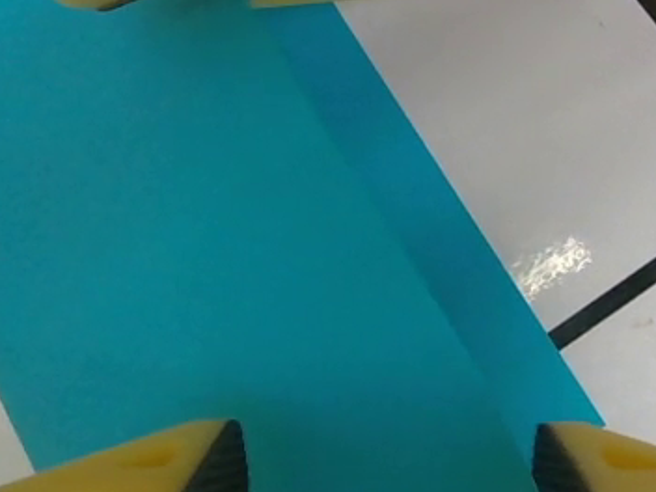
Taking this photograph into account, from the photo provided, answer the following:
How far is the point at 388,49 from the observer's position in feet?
0.481

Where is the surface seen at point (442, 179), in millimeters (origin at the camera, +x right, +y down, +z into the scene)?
(22, -13, 141)

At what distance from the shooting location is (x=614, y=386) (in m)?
0.135

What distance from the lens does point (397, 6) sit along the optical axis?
0.147 m

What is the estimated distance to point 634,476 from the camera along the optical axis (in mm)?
74

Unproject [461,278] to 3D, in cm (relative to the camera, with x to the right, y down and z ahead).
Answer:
(2.5, 0.6, 13.8)

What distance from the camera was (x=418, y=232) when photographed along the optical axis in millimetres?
141

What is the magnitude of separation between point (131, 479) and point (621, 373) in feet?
0.309

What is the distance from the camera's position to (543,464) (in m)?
0.089

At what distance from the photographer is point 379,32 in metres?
0.147

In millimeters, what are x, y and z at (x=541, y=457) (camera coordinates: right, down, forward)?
(26, 25, 89)

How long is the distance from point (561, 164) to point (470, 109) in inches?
0.83

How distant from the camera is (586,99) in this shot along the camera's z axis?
5.56 inches

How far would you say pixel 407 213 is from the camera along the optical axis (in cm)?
14.1

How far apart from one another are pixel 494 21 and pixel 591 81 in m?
0.023
